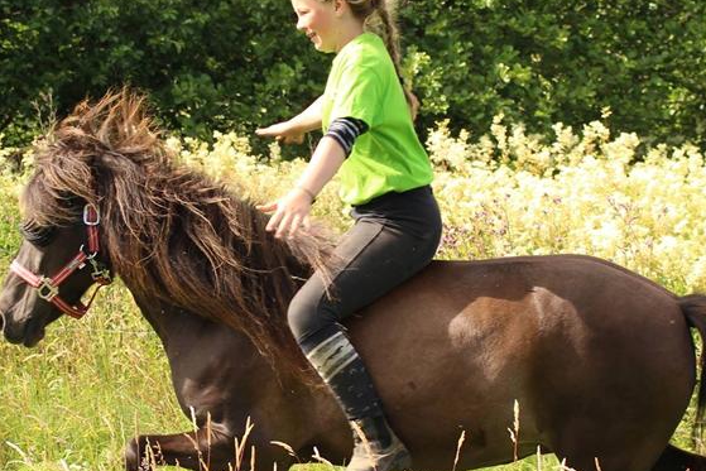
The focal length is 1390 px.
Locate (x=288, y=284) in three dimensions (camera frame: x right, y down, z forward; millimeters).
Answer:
(-230, 175, 4946)

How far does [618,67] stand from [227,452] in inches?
620

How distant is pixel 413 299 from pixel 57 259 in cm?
128

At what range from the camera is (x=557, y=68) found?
1968 centimetres

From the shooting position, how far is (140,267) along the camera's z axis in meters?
4.83

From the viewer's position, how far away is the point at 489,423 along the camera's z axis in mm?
4716

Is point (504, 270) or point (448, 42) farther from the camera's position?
point (448, 42)

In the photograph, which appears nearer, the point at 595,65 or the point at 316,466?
the point at 316,466

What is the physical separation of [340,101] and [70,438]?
11.1 feet

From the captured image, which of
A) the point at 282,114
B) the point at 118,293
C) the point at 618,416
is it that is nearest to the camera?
the point at 618,416

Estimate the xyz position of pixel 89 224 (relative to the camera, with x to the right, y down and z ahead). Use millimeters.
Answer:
(-933, -40, 4881)

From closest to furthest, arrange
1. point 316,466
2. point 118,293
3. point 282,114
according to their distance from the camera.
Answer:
point 316,466 → point 118,293 → point 282,114

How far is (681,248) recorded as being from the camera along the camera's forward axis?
25.2 ft

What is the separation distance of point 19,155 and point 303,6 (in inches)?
515

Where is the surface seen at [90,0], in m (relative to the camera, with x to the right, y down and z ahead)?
(-3.31, -2.96, 17.39)

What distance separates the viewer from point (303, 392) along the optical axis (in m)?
4.91

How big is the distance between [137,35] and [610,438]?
1400 centimetres

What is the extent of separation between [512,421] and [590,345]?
38 cm

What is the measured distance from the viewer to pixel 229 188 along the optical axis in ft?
16.7

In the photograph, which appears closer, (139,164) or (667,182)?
(139,164)

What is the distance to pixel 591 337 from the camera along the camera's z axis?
458 cm

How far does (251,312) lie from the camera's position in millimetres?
4862

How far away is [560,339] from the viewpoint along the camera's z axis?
460 centimetres
